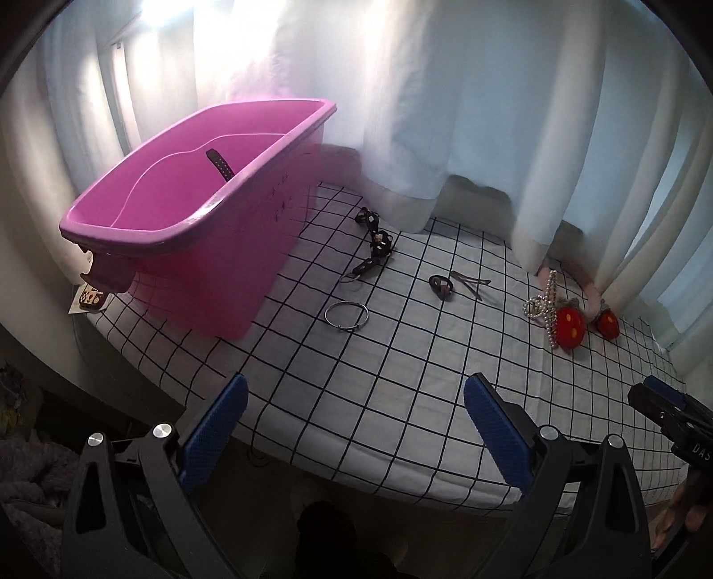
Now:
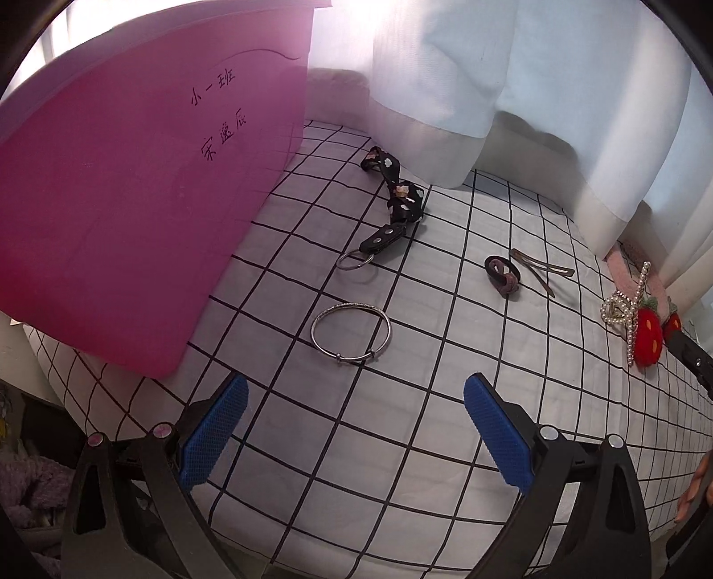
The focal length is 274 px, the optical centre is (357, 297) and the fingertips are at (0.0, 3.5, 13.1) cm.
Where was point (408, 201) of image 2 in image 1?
[381, 244]
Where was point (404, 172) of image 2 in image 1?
[383, 223]
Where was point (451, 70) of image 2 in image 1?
[409, 157]
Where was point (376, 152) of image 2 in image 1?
[364, 211]
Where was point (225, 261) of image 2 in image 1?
[274, 277]
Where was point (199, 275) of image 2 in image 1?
[263, 282]
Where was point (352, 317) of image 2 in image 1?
[347, 308]
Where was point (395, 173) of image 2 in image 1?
[375, 225]
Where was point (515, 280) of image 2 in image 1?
[447, 289]
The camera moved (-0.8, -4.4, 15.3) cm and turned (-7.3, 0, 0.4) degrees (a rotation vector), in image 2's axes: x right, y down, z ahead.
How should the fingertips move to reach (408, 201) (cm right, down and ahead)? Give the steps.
Same point in image 1: (381, 244)
Lens distortion: small
Corrected for the turn = (381, 244) rotated by (7.3, 0, -0.4) degrees = (381, 206)
Parallax in x = 381 - 408 = -27 px
Pixels from centre = 381 - 357 = 24 px
Depth = (focal length * move right - pixels from centre * move ahead) / parallax = (274 * (-0.8) - 24 * 15.3) / (-27) = (-219.2 - 367.2) / (-27) = -586.4 / (-27) = 21.7 cm
Right of the camera: about 4.3 cm
Down from the camera: about -8.0 cm
Offset = (right, down, depth) - fingertips = (4.3, -8.0, 21.7) - (0.0, 3.5, 13.1) = (4.3, -11.5, 8.6) cm
Between the fingers? no
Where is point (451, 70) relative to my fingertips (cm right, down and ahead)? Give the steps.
Same point in image 1: (409, 157)
Lens distortion: too large to triangulate
Depth: about 16.4 cm
Right of the camera: about 8.1 cm
Down from the camera: about -19.5 cm
Offset = (right, down, depth) - fingertips = (8.1, -19.5, 16.4) - (0.0, 3.5, 13.1) = (8.1, -23.0, 3.3) cm
Between the fingers? no
